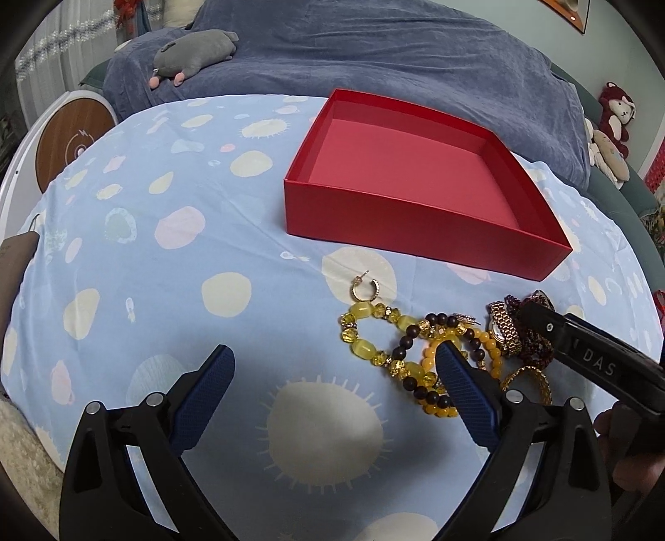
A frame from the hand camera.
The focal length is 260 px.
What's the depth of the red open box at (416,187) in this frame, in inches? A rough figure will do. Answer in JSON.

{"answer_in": 9}

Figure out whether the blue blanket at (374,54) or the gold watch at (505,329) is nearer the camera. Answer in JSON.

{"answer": "gold watch"}

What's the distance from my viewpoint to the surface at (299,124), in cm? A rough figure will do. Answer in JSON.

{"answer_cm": 31}

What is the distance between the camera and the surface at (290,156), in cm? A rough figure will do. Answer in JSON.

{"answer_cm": 25}

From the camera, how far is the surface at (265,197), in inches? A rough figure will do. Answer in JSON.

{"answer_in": 8}

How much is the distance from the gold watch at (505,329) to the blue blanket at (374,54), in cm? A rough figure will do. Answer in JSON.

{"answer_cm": 120}

